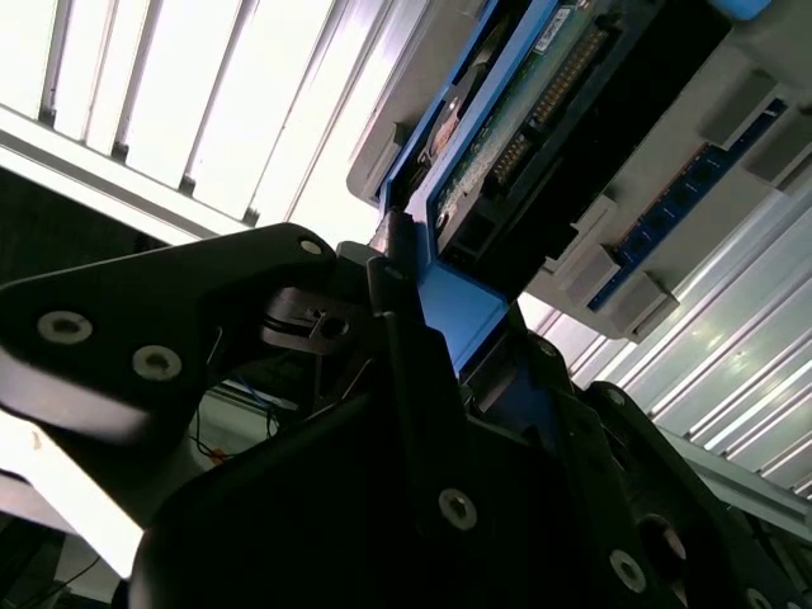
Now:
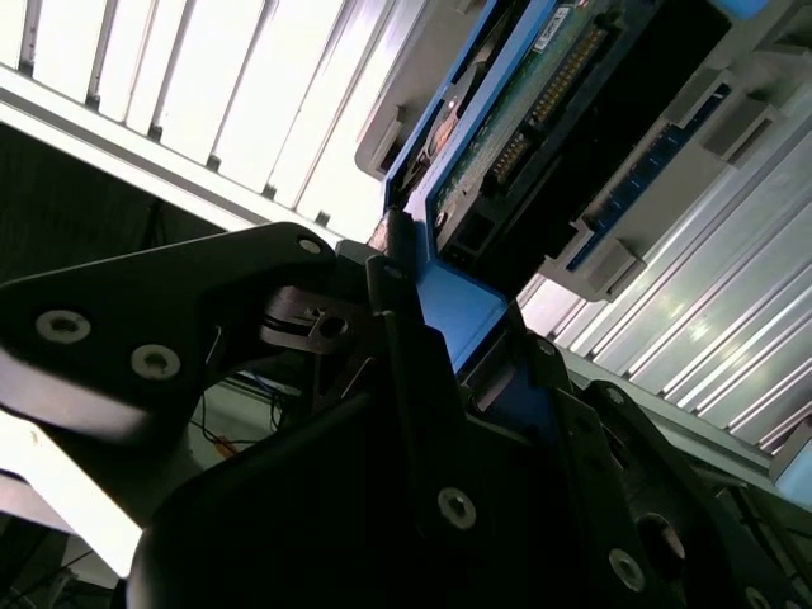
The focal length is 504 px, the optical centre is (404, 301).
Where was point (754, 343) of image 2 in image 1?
[797, 379]
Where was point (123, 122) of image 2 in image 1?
[83, 141]
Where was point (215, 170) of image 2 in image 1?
[189, 194]
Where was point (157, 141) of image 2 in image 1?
[123, 162]
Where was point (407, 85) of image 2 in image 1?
[407, 98]
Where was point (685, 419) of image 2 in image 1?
[713, 462]
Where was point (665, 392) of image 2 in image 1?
[691, 434]
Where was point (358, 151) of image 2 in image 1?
[351, 172]
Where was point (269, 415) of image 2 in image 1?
[265, 428]
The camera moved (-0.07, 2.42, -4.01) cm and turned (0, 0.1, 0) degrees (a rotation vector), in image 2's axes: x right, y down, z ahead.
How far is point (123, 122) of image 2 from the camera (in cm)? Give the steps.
Match in image 1: (83, 141)
Lens distortion: small
Without the rotation = (83, 141) rotated by (0, -0.1, 0) degrees = (82, 141)
Shift in x = 82 - 123 = -41 px
Pixels from centre = 82 - 404 = -322 px
Depth = (focal length · move right - pixels from centre · move ahead) / shift = (504 · (-0.07) - (-322) · (-4.01)) / (-41) = (-35.28 - 1291.22) / (-41) = -1326.5 / (-41) = 32.4 cm
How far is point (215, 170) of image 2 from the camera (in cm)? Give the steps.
Match in image 1: (189, 194)
Lens distortion: small
Without the rotation = (189, 194) rotated by (0, -0.1, 0) degrees = (188, 194)
Shift in x = 188 - 215 = -27 px
Pixels from centre = 188 - 404 = -216 px
Depth = (focal length · move right - pixels from centre · move ahead) / shift = (504 · (-0.07) - (-216) · (-4.01)) / (-27) = (-35.28 - 866.16) / (-27) = -901.44 / (-27) = 33.4 cm
